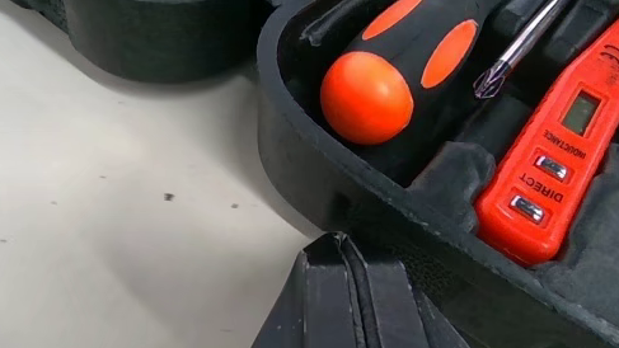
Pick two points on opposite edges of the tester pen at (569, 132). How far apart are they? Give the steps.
Actual size ≈ 1.8 cm
Endpoints: (532, 115), (605, 150)
Apparent size = √((605 − 532)² + (150 − 115)²) = 81 px
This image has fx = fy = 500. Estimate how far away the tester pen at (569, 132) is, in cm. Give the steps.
Distance from the camera = focal length × actual size ÷ apparent size = 500 × 1.8 ÷ 81 = 11.1 cm
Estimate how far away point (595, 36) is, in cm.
13.5
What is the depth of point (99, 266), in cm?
10.0
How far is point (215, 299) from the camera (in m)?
0.101
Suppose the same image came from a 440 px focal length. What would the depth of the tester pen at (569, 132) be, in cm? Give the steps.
Distance from the camera = focal length × actual size ÷ apparent size = 440 × 1.8 ÷ 81 = 9.8 cm
